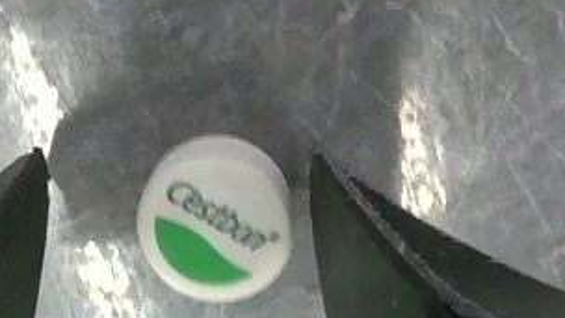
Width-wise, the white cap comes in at 31 mm.
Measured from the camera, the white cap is 145 mm away.
